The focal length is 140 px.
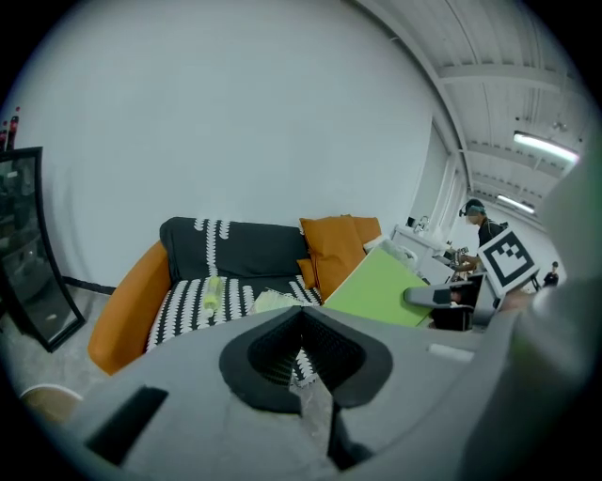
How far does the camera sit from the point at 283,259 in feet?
2.812

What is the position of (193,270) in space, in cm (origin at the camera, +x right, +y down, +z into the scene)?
(-56.2, 16.7, 62.3)

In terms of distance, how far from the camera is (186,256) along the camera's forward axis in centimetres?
59.9

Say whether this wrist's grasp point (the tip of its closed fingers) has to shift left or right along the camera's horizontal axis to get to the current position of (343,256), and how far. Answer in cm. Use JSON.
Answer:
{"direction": "right", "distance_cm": 21.8}

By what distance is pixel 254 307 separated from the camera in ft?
1.728

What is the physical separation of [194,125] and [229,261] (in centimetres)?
72.3

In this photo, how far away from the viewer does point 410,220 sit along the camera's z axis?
1.915m

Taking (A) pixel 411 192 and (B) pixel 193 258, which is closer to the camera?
(B) pixel 193 258

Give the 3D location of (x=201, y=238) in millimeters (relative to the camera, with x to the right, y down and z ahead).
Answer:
(-505, 0, 631)

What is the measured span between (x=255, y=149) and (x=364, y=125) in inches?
32.13

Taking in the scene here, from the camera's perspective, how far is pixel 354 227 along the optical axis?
35.49 inches

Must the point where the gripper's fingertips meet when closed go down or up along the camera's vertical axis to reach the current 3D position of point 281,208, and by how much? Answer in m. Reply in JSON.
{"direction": "up", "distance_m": 0.233}

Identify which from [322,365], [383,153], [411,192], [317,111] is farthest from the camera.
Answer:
[411,192]

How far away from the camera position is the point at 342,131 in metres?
0.791

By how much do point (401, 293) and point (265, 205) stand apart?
0.750m

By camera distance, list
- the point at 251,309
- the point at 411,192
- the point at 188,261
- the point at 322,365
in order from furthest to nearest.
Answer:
1. the point at 411,192
2. the point at 188,261
3. the point at 251,309
4. the point at 322,365

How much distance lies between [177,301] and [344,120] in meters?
1.374

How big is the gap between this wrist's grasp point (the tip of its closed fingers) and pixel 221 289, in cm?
65.4

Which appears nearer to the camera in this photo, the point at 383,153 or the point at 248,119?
the point at 248,119

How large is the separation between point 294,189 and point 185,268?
2.441ft

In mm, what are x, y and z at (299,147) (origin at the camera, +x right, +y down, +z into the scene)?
(-13, -523, 732)

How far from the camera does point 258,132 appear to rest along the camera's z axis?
0.617 m

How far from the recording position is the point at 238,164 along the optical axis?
0.644 metres

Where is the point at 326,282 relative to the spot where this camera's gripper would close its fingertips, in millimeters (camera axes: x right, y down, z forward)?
(121, 177, 601)

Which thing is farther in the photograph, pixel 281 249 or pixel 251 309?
pixel 281 249

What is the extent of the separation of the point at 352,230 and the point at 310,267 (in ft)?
1.145

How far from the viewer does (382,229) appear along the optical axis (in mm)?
1337
